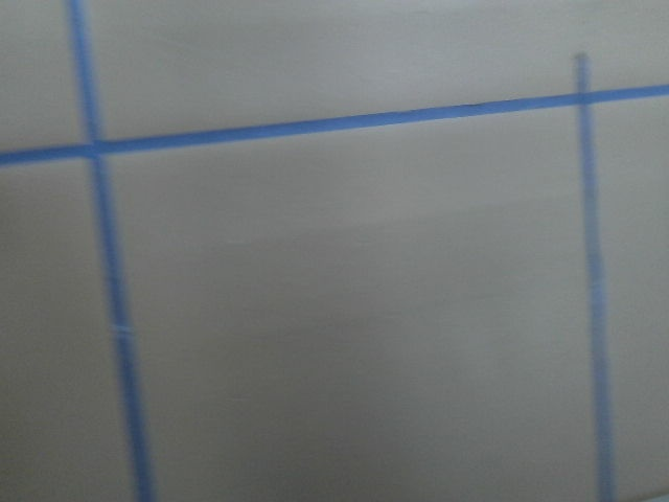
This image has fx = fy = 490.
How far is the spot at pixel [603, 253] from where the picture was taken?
About 43.1 cm.
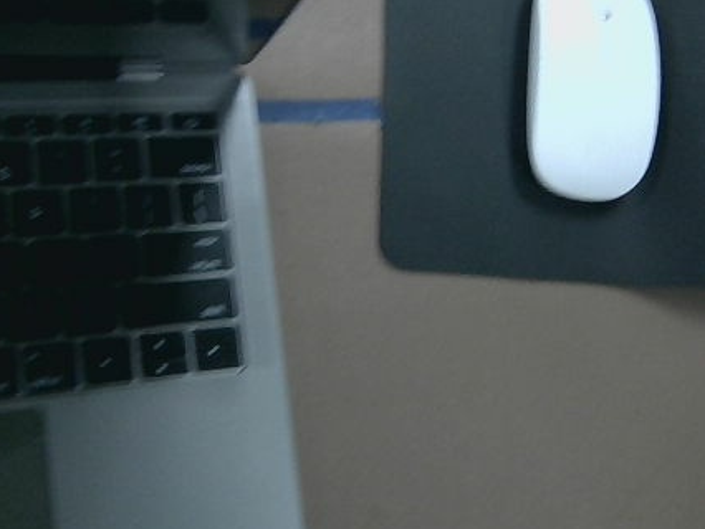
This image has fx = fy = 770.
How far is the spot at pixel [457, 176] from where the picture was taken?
About 33.0 cm.
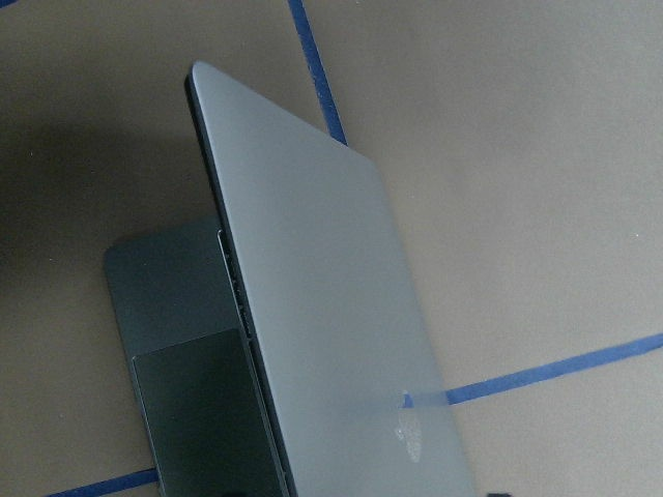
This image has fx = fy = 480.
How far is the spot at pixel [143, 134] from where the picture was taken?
About 36.9 cm.
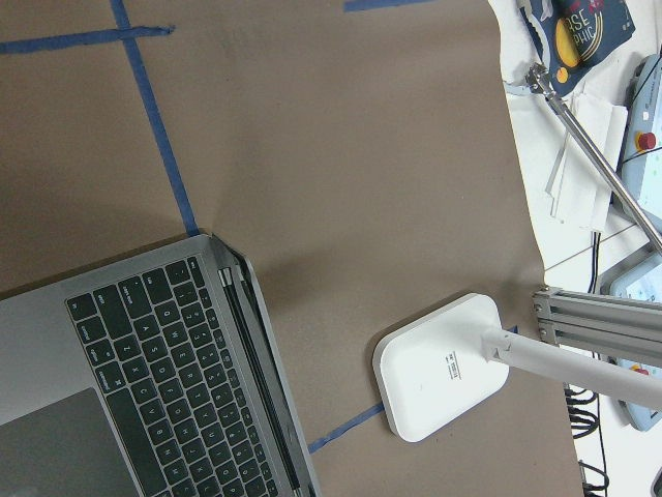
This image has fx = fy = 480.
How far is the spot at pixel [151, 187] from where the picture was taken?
About 39.4 cm.
